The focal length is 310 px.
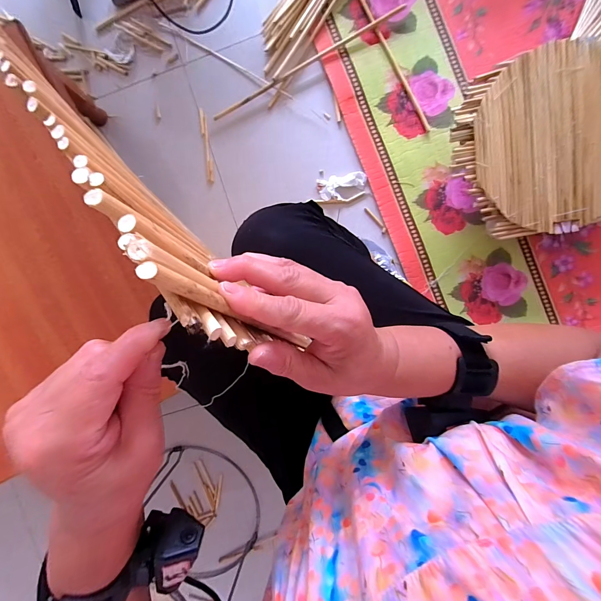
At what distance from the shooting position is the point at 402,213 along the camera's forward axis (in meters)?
0.72

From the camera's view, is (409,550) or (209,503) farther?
(209,503)

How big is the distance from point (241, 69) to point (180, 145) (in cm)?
23.1

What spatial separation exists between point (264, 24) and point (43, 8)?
558 mm

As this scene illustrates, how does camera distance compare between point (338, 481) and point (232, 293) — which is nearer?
point (232, 293)

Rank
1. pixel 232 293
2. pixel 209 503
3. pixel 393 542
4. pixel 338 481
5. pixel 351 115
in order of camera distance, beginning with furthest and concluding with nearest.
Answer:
1. pixel 209 503
2. pixel 351 115
3. pixel 338 481
4. pixel 393 542
5. pixel 232 293

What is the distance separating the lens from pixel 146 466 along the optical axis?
17.4cm

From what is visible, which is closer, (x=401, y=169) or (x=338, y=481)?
(x=338, y=481)

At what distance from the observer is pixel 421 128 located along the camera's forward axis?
70.3 centimetres

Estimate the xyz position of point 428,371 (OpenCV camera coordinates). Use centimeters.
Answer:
(10.0, 5.5, 24.0)

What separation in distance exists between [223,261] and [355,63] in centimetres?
74.7

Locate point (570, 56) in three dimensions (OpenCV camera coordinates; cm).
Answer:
(50.0, -45.1, 57.1)

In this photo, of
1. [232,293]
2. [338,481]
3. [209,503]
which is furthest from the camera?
[209,503]

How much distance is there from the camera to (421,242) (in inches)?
28.51

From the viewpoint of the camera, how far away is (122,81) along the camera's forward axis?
29.80 inches

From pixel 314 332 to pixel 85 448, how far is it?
0.13 metres

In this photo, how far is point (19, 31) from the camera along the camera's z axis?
0.54 metres

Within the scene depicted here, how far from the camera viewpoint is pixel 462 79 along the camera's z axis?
687 millimetres

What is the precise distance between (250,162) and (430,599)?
79.3cm

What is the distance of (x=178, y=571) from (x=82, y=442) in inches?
6.35

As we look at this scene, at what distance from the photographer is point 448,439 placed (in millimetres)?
238

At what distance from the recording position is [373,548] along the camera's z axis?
20.6 centimetres

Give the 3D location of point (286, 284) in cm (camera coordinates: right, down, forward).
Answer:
(-0.9, -1.0, 19.1)
